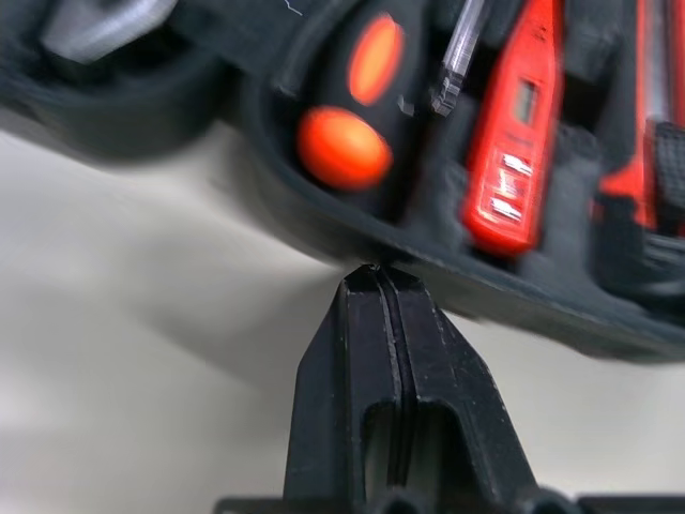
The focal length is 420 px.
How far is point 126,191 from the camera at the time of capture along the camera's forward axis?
10.4 cm

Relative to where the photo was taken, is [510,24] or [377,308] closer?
[377,308]

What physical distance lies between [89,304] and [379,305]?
0.216 feet

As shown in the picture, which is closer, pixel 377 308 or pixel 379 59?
pixel 377 308

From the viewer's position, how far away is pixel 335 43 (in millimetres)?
111

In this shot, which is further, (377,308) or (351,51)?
(351,51)

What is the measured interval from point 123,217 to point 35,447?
0.052 metres

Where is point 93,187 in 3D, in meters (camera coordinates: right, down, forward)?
(-0.060, -0.017, 0.103)

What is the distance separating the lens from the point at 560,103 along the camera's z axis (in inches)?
4.98

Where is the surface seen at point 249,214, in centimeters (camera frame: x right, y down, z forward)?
(-2.3, -1.1, 10.6)

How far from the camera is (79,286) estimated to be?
9.6 cm

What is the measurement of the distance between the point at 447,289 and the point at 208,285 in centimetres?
5.5

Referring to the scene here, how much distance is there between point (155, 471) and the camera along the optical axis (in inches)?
3.35

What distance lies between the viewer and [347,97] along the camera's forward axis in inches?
3.93

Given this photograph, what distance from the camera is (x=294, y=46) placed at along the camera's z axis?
103mm

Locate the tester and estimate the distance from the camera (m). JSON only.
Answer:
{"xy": [514, 161], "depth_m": 0.103}

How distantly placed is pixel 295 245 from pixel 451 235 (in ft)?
0.123

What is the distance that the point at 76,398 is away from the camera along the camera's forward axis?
0.291 feet
